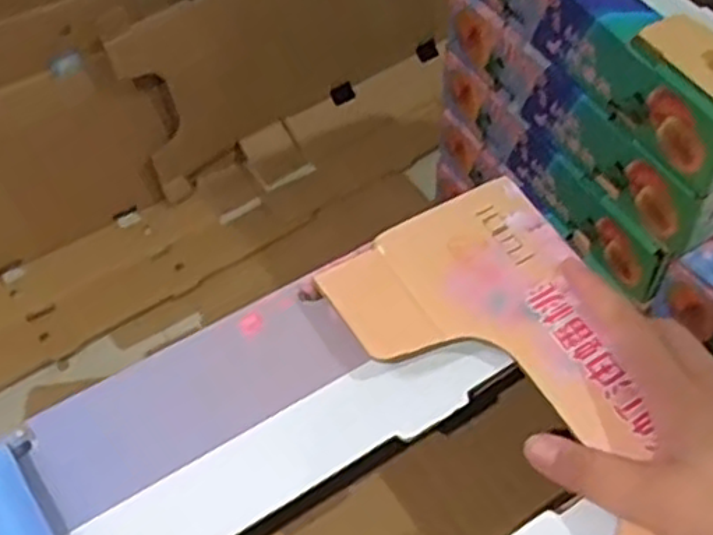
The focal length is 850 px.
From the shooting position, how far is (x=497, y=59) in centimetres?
99.1

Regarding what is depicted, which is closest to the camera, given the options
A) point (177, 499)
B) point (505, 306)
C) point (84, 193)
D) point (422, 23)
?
point (177, 499)

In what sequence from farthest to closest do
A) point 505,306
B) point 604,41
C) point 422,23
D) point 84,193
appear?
point 422,23 → point 84,193 → point 604,41 → point 505,306

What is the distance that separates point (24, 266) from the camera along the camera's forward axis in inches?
49.98

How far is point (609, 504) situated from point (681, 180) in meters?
0.511

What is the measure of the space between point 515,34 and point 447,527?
2.094 feet

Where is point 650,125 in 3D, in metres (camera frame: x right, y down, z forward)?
(0.283, -0.136, 0.801)

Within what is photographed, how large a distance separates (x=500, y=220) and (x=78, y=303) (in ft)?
2.866

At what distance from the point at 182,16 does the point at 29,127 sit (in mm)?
252

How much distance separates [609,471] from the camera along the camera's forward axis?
364mm

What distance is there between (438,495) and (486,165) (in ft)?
2.402

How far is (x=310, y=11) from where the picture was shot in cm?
130.9

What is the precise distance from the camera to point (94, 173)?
125.8 cm

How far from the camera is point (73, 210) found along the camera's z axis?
1.258 meters

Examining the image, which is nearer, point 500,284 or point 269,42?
point 500,284

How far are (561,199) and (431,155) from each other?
0.349m

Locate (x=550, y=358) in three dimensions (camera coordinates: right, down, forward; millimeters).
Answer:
(94, 44, 405)

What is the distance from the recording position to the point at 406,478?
46.1cm

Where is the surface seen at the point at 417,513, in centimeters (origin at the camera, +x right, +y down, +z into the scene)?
(3.4, 13.2, 45.4)

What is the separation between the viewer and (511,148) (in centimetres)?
105.9

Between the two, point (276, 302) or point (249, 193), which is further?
point (249, 193)

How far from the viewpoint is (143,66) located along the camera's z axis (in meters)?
1.216

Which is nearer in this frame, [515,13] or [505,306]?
[505,306]
